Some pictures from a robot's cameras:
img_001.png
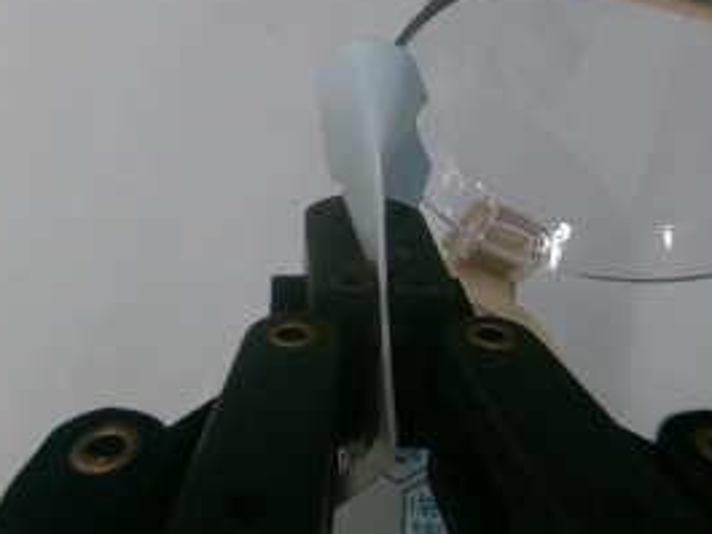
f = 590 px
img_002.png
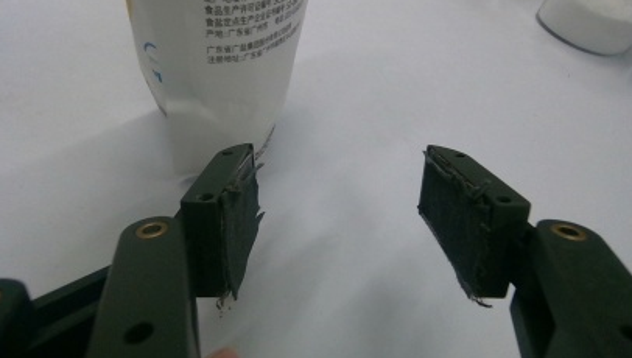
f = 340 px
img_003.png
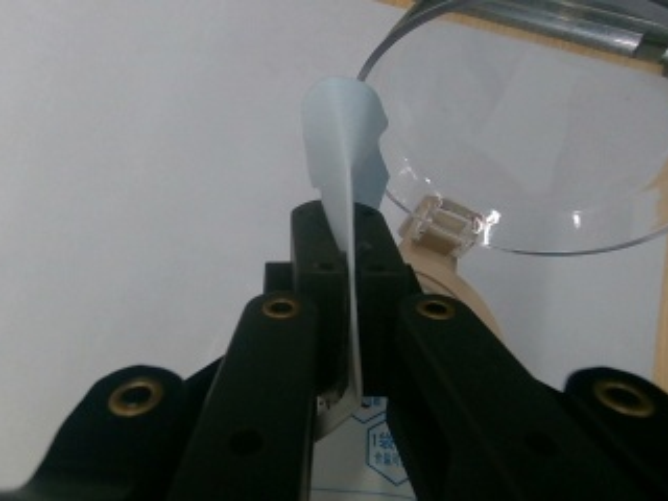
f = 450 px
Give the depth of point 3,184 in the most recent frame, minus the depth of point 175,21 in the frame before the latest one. 16.3 centimetres.
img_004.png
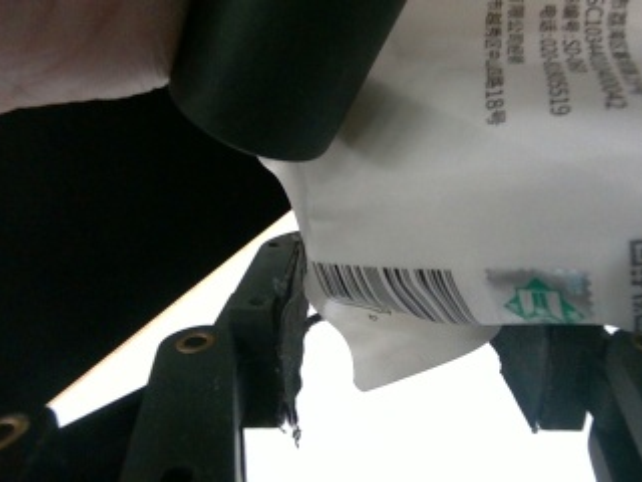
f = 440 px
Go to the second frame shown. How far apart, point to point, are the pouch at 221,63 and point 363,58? Around 13.4 centimetres.
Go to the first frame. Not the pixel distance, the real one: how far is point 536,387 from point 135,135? Around 23.8 centimetres.
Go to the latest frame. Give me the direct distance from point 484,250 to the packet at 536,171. Around 1.4 centimetres.
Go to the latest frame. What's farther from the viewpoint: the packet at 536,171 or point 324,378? Point 324,378.
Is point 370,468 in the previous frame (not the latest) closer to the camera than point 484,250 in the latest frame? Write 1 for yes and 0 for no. 0
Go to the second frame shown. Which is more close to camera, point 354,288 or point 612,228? Point 354,288.
